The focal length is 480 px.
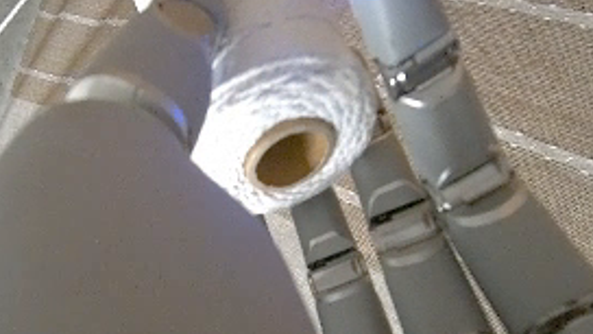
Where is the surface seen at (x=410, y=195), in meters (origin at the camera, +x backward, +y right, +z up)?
(-0.133, 0.029, -0.008)

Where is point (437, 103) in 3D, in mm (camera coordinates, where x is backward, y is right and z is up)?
(-120, 31, 12)

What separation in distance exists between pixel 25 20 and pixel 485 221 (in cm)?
103.8

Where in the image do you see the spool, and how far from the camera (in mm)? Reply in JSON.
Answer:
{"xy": [256, 51], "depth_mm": 123}

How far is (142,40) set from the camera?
0.096 meters

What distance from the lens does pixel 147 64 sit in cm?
9.0

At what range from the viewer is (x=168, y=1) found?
0.113 m

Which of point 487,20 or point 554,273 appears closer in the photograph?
point 554,273

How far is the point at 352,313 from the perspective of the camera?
0.137 m

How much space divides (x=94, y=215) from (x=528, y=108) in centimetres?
48.5

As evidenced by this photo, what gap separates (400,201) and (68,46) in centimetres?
86.6

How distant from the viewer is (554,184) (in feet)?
1.487

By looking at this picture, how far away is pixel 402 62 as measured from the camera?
0.398 feet

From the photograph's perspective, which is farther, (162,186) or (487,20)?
(487,20)

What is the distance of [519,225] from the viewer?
4.15 inches

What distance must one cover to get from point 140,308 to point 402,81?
3.52 inches

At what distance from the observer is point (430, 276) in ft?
0.406
